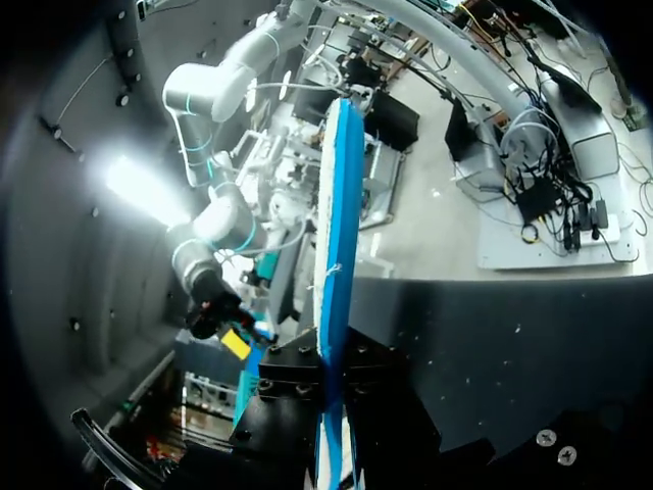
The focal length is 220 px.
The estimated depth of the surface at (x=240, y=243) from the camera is 17.6 in.
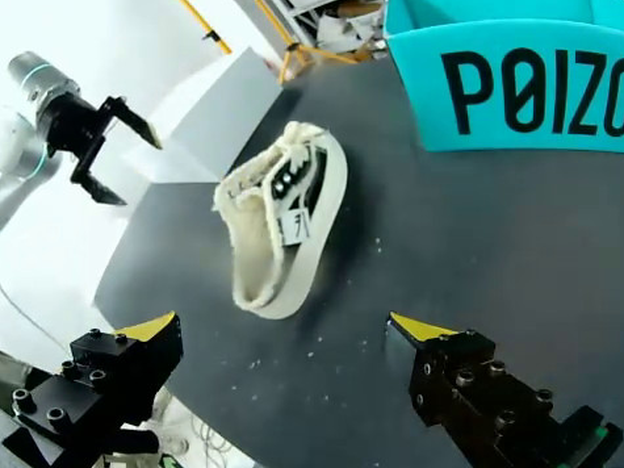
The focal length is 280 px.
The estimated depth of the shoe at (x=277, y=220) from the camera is 10.5 in.
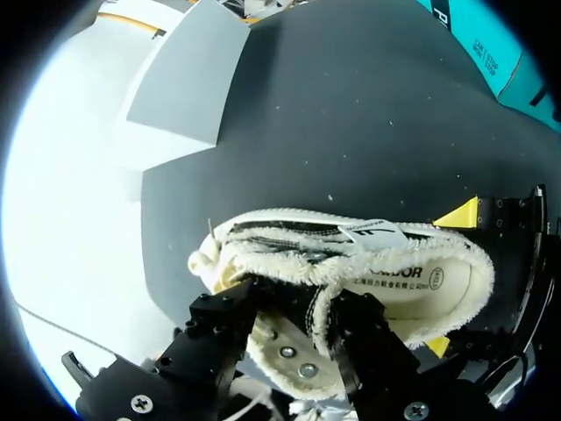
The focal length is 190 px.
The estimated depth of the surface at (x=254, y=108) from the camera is 8.2 in.
